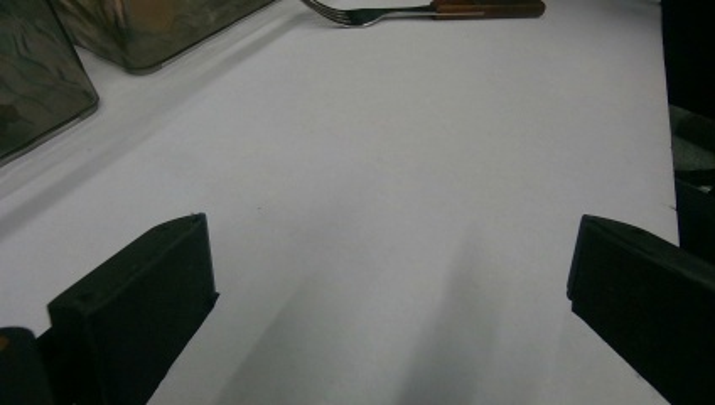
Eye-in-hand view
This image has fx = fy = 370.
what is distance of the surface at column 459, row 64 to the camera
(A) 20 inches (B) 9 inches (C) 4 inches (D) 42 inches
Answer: B
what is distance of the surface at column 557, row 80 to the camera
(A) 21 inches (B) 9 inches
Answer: B
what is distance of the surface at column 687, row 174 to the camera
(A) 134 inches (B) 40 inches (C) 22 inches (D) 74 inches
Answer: B
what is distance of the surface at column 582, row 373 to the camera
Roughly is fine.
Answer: 5 inches
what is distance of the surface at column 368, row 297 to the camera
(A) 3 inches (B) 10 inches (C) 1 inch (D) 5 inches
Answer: D
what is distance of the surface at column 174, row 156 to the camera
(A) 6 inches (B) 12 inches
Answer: A
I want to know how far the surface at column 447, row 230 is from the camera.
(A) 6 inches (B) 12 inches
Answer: A
